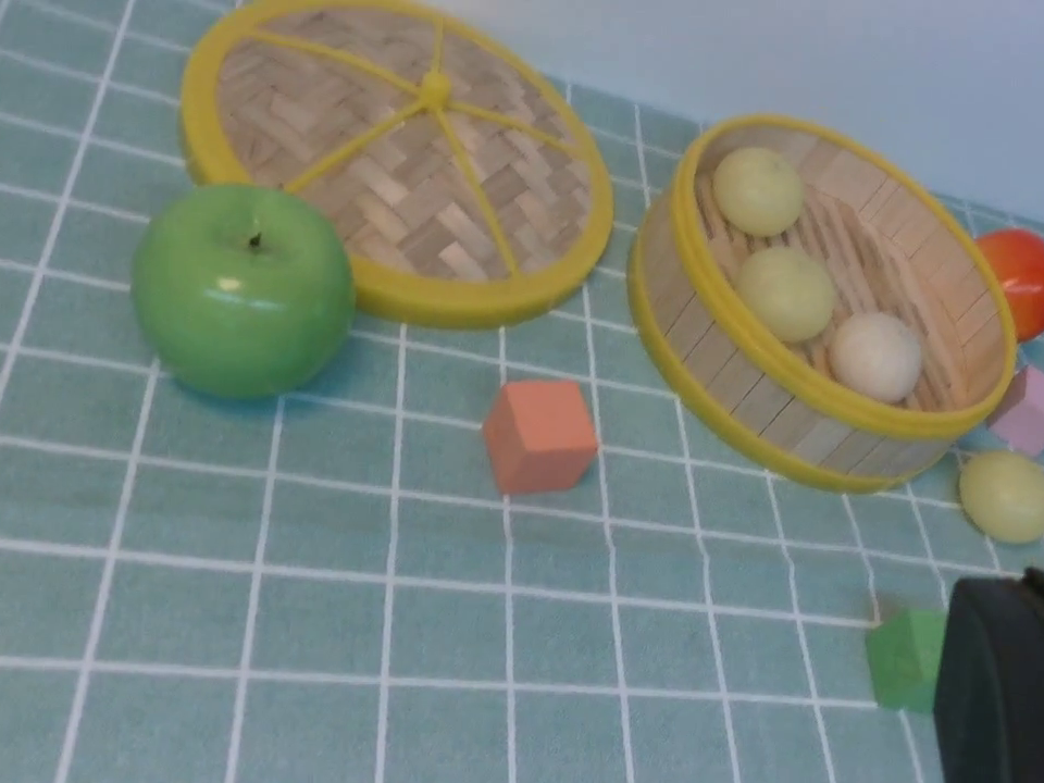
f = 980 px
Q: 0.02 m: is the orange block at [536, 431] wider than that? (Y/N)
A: Y.
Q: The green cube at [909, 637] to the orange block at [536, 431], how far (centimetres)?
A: 19.9 cm or so.
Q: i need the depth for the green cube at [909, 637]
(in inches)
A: It's roughly 18.1 in from the lens.
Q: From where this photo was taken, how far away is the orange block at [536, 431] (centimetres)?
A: Looks like 42.4 cm.
